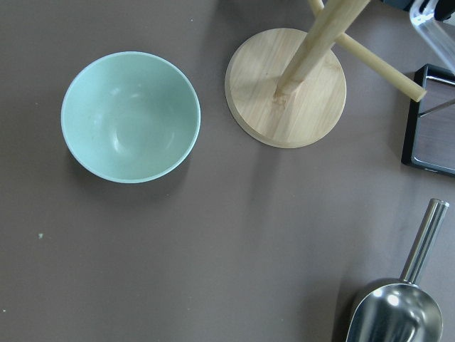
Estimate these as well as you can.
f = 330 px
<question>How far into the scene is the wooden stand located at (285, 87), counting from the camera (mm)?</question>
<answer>378 mm.</answer>
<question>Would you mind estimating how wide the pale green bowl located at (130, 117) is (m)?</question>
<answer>0.135 m.</answer>
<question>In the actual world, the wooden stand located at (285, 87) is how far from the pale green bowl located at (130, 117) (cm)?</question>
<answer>18.0 cm.</answer>
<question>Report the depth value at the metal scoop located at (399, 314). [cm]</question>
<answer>34.8 cm.</answer>
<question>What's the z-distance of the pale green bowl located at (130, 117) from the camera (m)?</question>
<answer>0.370 m.</answer>
